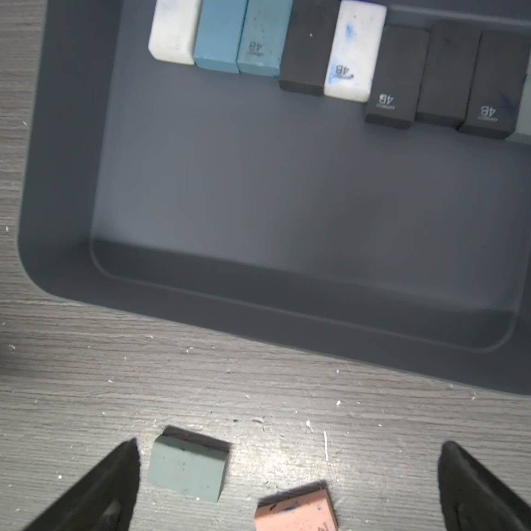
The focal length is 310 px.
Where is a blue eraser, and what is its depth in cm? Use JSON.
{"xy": [222, 18], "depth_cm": 17.0}
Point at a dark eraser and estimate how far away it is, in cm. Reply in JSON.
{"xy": [390, 108], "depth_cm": 16.3}
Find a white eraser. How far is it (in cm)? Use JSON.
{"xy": [351, 62], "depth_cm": 16.4}
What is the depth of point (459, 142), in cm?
17.0
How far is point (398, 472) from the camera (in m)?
0.18
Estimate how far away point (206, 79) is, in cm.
18.1
